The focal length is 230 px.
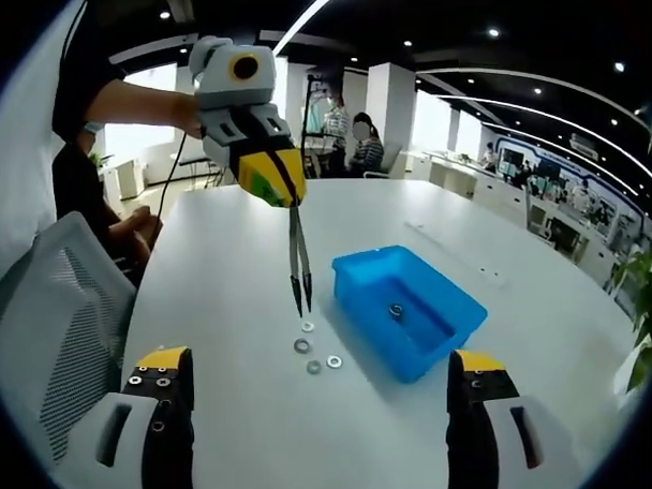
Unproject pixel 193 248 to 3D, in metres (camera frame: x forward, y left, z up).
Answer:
(0.361, 0.240, -0.005)

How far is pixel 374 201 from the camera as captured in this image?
676 millimetres

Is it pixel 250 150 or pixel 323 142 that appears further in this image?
pixel 323 142

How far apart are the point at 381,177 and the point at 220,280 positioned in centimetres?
217.9

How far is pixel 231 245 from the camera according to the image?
38.2 cm

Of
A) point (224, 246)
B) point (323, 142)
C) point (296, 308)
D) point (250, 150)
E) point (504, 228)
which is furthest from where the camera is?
point (323, 142)

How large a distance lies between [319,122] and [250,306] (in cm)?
191.6

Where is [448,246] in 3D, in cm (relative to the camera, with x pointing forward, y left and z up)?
(45.1, -27.2, -0.2)

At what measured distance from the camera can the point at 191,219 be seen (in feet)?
1.540

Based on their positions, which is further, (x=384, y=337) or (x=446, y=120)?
(x=446, y=120)

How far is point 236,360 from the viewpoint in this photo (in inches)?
7.43

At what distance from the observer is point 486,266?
38.9cm

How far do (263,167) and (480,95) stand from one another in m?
5.920

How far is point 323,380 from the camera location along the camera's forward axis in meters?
0.182

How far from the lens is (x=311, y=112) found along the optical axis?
1755 millimetres

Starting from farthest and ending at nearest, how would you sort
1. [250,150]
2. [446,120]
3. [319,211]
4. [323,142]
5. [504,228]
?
1. [446,120]
2. [323,142]
3. [504,228]
4. [319,211]
5. [250,150]

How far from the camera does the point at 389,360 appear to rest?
7.78 inches

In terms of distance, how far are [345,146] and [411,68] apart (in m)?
2.817

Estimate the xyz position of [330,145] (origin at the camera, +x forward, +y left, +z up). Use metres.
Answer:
(2.331, -0.055, 1.095)

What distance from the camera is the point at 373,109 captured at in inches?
149.02

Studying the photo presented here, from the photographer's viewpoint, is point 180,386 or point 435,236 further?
point 435,236

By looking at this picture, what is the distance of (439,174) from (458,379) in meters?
3.311

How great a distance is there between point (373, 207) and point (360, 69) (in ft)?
15.626
